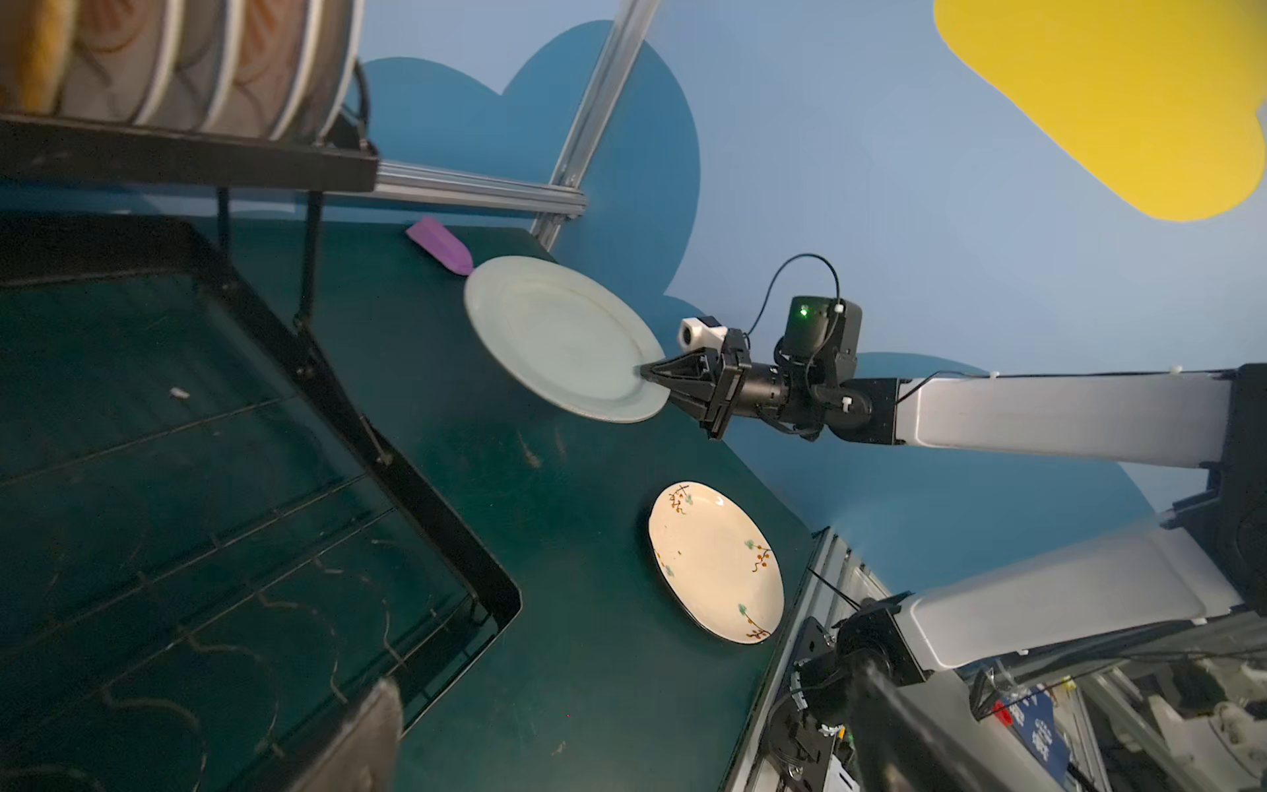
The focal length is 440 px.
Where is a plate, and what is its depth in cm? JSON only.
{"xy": [556, 328], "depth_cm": 43.0}
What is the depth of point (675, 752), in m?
0.384
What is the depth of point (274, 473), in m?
0.340
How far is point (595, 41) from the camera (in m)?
0.668
